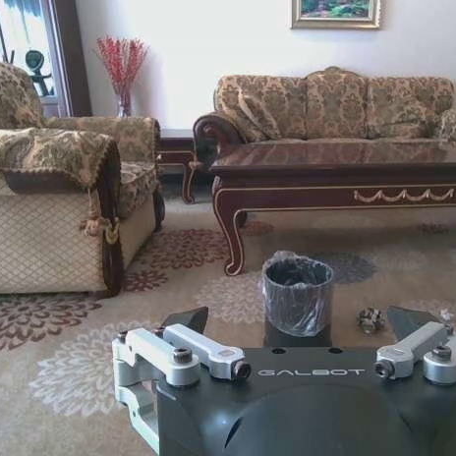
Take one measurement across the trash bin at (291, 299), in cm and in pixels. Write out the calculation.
Real size ≈ 19.9 cm
Opposite edges: (264, 299), (331, 299)
Apparent size = 331 - 264 = 67 px
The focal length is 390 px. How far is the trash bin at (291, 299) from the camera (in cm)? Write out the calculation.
Distance from the camera = focal length × real size / apparent size = 390 × 19.9 / 67 = 115.8 cm
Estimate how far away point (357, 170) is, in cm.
164.5
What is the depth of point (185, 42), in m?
3.33
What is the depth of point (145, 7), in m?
3.23
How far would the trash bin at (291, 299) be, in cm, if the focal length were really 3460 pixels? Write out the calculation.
Distance from the camera = focal length × real size / apparent size = 3460 × 19.9 / 67 = 1027.7 cm
